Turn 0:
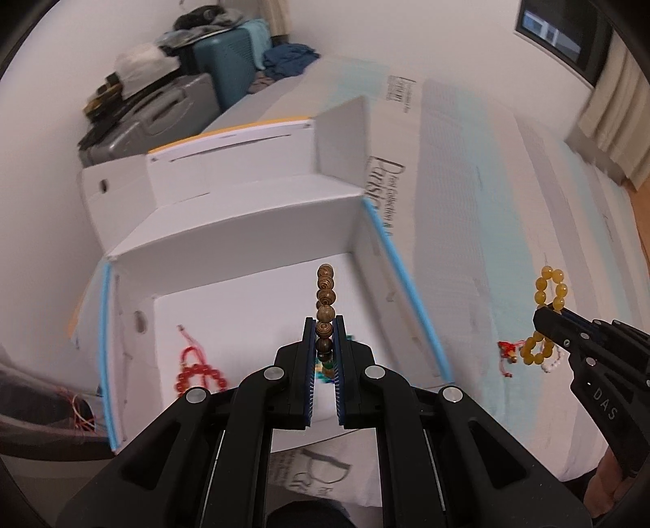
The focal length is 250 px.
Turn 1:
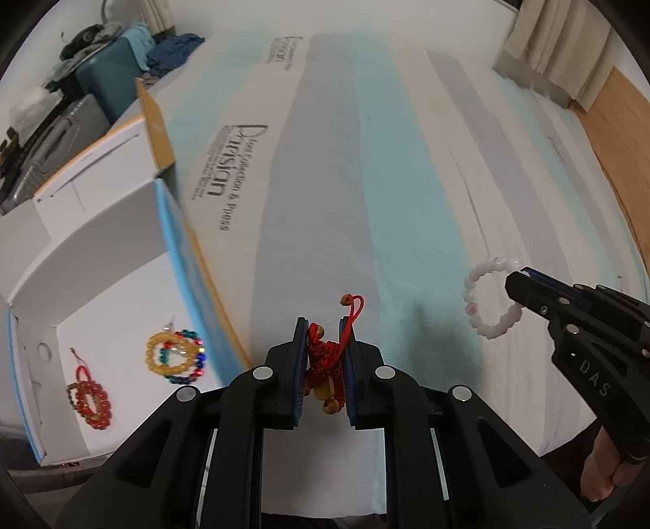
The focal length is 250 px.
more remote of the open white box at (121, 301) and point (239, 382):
open white box at (121, 301)
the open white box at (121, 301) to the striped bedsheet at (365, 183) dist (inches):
16.2
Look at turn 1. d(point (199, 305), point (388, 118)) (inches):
20.5
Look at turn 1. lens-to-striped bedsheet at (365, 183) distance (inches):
14.7
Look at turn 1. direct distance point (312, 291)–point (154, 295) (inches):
8.4
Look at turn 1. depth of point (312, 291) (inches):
11.6
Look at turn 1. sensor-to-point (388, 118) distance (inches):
18.4
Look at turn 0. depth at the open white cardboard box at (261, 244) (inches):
12.3
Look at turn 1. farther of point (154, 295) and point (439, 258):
point (439, 258)
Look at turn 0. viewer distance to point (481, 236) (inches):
16.7
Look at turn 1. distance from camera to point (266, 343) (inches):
10.5
